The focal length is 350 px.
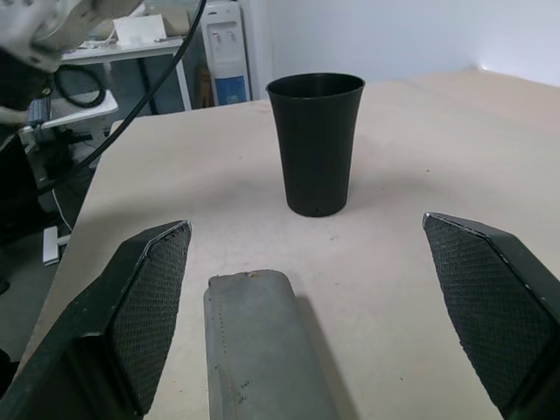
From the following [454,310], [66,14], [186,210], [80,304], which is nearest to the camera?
[80,304]

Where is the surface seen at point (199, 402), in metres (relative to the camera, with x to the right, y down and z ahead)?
(-0.040, 0.100, 0.178)

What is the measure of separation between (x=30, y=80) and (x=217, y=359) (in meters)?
0.260

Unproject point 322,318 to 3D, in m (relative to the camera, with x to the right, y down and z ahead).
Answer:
(0.029, 0.069, 0.217)

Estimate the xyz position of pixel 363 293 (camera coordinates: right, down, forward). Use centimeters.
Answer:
(5.9, 5.6, 23.1)

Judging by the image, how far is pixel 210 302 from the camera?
0.638 ft

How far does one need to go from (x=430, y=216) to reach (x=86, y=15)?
11.28 inches

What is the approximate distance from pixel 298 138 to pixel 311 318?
0.447 ft

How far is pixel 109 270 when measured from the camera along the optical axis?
0.225 ft

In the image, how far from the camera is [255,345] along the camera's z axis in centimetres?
16.8

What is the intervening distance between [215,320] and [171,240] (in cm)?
10.8

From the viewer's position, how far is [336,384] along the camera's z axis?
7.08 inches

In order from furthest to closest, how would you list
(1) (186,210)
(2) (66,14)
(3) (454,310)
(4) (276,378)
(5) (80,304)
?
(1) (186,210) → (2) (66,14) → (4) (276,378) → (3) (454,310) → (5) (80,304)

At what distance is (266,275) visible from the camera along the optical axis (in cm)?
21.1

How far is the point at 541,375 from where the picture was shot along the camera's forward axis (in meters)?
0.060

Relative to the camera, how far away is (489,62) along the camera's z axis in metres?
0.708

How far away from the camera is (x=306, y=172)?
289mm

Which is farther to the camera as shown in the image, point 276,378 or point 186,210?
point 186,210

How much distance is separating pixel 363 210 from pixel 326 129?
0.088 metres

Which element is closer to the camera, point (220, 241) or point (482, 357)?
point (482, 357)

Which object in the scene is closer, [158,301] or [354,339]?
[158,301]

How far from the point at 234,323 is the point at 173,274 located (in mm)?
103

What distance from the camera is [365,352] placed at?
0.195 metres
